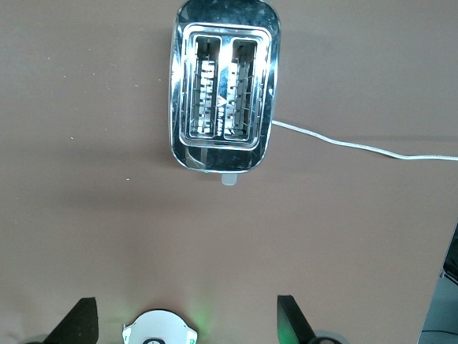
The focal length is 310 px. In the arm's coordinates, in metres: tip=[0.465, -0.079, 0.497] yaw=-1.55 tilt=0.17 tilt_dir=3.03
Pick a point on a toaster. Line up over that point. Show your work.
Toaster: pixel (223, 87)
Going straight down, the gripper lands at: (202, 172)
Offset right in the image ≈ 0.032 m
Offset up in the image ≈ 0.123 m
Image right, in the arm's axes = (cos(yaw), sin(yaw)) = (cos(-1.55), sin(-1.55)) = (0.021, -1.000)
Image up, in the arm's axes = (-sin(yaw), cos(yaw)) = (1.000, 0.021)
Move = offset right * image right + offset up * image up = 0.032 * (0.021, -1.000) + 0.123 * (1.000, 0.021) = (0.124, -0.029) m
New position = tip + move = (0.465, -0.079) + (0.124, -0.029) = (0.589, -0.108) m
Length of the move = sqrt(0.124^2 + (-0.029)^2) = 0.127 m
Lined up already (within 0.02 m)? 0.127 >= 0.02, so no
